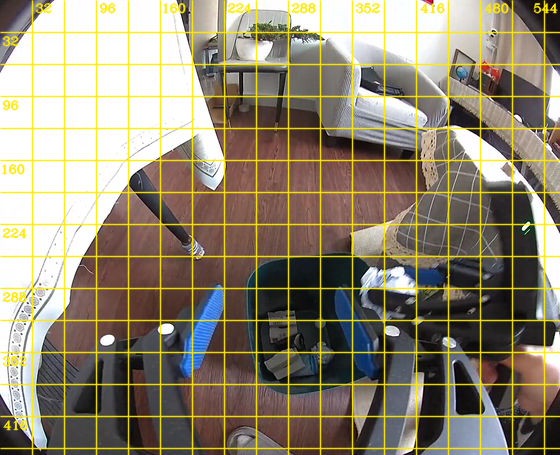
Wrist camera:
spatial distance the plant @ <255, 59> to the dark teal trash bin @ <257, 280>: 124 centimeters
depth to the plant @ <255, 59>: 95 centimeters
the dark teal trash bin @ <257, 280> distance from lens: 36 centimeters
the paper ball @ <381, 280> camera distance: 18 centimeters
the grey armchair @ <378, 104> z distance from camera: 85 centimeters
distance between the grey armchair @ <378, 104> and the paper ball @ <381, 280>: 103 centimeters
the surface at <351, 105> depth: 86 centimeters
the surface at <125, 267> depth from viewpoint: 61 centimeters
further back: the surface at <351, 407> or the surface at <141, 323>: the surface at <141, 323>
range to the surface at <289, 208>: 82 centimeters
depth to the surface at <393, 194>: 94 centimeters
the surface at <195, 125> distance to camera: 30 centimeters
